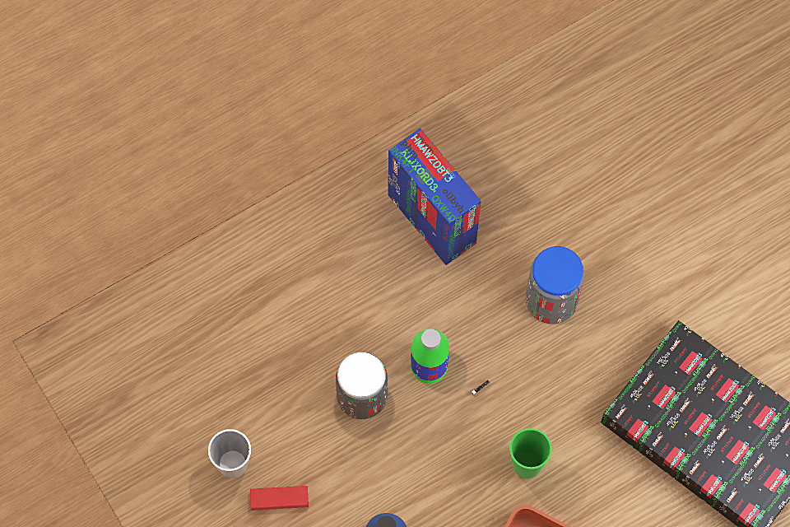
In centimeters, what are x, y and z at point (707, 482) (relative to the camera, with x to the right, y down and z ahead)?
(49.3, 34.5, 364.3)

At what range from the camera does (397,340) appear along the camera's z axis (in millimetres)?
3778

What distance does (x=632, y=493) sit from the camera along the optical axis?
3.693m

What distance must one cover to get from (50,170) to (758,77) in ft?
5.275

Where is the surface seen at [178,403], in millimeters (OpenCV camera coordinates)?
(-351, 227, 3739)

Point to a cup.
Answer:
(530, 452)

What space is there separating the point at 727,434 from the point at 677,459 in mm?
91

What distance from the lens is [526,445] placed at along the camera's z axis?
12.087 feet

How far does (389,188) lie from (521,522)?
0.596 meters

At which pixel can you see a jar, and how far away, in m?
[555,285], 3.653 m

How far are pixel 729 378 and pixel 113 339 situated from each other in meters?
1.002

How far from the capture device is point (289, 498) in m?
3.670

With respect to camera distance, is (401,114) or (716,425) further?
(401,114)

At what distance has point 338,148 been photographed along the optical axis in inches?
190.69

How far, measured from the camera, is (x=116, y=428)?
372.5 centimetres

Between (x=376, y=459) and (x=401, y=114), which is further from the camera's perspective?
(x=401, y=114)

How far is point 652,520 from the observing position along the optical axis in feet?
12.069

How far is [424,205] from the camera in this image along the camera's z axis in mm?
3702
